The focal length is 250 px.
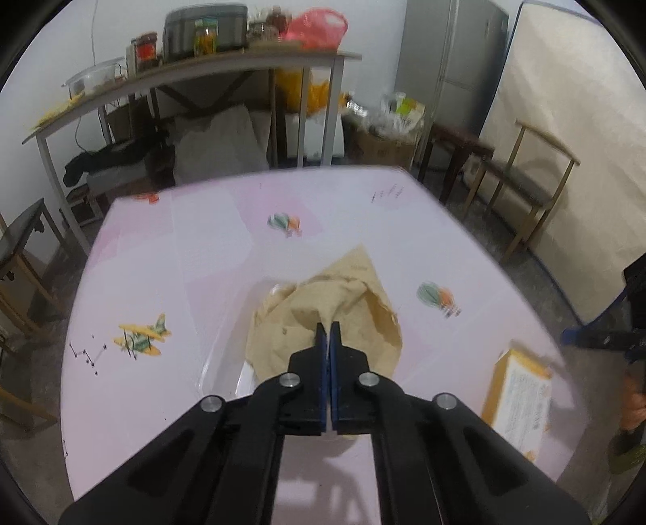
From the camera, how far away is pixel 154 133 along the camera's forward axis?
80.2cm

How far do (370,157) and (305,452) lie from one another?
1.470 m

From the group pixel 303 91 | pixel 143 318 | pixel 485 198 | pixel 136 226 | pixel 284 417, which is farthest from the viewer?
pixel 485 198

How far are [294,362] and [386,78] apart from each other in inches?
90.89

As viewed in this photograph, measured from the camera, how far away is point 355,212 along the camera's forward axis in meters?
0.353

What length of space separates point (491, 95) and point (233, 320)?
207.4cm

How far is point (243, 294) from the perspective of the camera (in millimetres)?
240

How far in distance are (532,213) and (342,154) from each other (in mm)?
1195

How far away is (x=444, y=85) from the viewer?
117.0 cm

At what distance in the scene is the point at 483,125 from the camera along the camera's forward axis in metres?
1.308

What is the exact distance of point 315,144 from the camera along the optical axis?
1.439m

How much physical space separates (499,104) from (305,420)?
2.022m

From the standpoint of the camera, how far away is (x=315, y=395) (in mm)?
75

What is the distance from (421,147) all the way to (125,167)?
1674 millimetres

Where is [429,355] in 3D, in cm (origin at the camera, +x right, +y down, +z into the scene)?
(10.0, 7.8, 20.9)

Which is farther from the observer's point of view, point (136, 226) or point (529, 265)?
point (529, 265)

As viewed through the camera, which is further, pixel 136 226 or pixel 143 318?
pixel 136 226

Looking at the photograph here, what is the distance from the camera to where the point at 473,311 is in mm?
246

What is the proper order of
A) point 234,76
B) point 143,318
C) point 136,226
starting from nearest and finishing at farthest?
1. point 143,318
2. point 136,226
3. point 234,76

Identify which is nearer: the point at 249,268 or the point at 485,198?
the point at 249,268

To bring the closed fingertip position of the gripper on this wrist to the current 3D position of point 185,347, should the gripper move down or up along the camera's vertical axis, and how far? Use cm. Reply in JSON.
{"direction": "down", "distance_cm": 3.3}

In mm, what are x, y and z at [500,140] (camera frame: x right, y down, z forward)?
(1215, -901, 1197)

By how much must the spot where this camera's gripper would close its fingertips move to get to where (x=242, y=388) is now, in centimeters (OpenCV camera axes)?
(-6.5, 5.8, 4.6)

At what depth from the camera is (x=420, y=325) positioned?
0.231m

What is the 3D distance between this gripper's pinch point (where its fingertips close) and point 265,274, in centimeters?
14.8

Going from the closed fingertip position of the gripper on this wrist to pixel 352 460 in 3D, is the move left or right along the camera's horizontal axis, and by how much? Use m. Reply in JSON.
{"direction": "right", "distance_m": 0.022}

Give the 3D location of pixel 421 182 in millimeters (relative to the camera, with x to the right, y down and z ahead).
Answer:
(653, -595, 1484)
